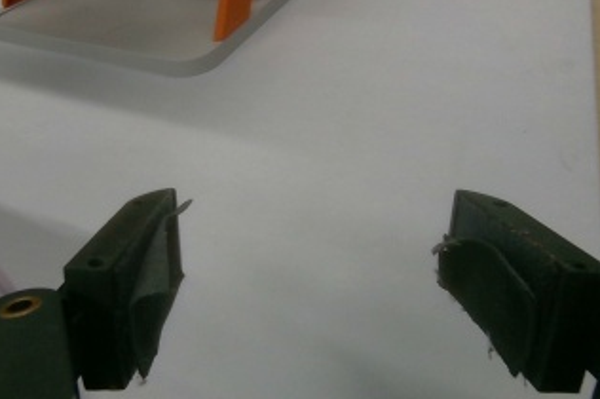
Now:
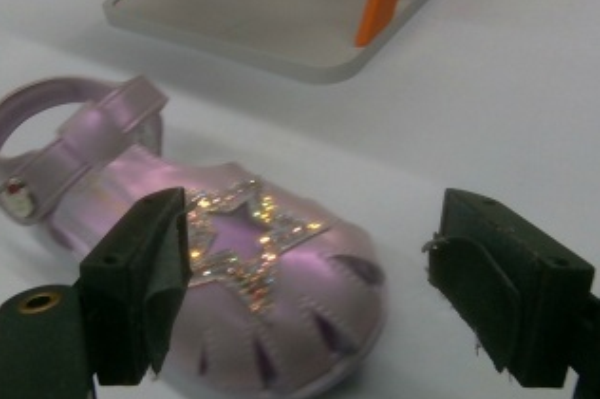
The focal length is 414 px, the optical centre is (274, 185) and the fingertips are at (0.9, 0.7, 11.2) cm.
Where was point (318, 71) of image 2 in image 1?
[178, 64]
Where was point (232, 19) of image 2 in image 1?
[108, 26]
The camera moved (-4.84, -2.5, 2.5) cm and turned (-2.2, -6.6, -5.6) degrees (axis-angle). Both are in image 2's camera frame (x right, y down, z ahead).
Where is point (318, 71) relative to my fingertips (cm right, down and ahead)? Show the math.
Match in image 1: (178, 64)
Lens distortion: small
With the camera's turn undone = (178, 64) rotated by (2.2, 6.6, 5.6) degrees = (239, 42)
Shift in x = 239 - 318 = -79 px
Pixels from centre = 239 - 274 = -35 px
Depth = (focal length * move right - pixels from centre * move ahead) / shift = (414 * (-4.84) - (-35) * 2.5) / (-79) = (-2003.76 - (-87.5)) / (-79) = -1916.26 / (-79) = 24.3 cm
Right of the camera = (x - centre x) * depth / focal length = (318 - 274) * 24.3 / 414 = 2.6 cm
Down from the camera = (y - centre y) * depth / focal length = (71 - 185) * 24.3 / 414 = -6.7 cm
Offset = (right, down, depth) - fingertips = (2.6, -6.7, 24.3) - (0.9, 0.7, 11.2) = (1.7, -7.4, 13.1) cm
Is that point where the fingertips would close? no
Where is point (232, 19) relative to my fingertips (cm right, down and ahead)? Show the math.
Match in image 1: (108, 26)
Lens distortion: small
With the camera's turn undone = (108, 26) rotated by (2.2, 6.6, 5.6) degrees = (175, 1)
Shift in x = 175 - 232 = -57 px
Pixels from centre = 175 - 274 = -99 px
Depth = (focal length * move right - pixels from centre * move ahead) / shift = (414 * (-4.84) - (-99) * 2.5) / (-57) = (-2003.76 - (-247.5)) / (-57) = -1756.26 / (-57) = 30.8 cm
Right of the camera = (x - centre x) * depth / focal length = (232 - 274) * 30.8 / 414 = -3.1 cm
Down from the camera = (y - centre y) * depth / focal length = (19 - 185) * 30.8 / 414 = -12.3 cm
Offset = (right, down, depth) - fingertips = (-3.1, -12.3, 30.8) - (0.9, 0.7, 11.2) = (-4.0, -13.0, 19.6) cm
Is that point where the fingertips would close? no
